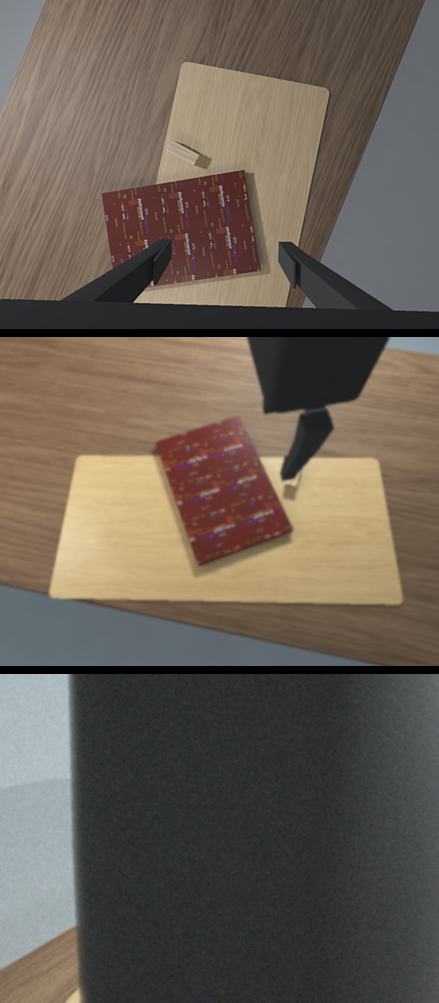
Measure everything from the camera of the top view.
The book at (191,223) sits 14.2 inches from the camera.
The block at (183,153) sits 14.2 inches from the camera.
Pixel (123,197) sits 14.4 inches from the camera.
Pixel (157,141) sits 14.9 inches from the camera.
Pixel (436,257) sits 43.1 inches from the camera.
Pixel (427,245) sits 43.2 inches from the camera.
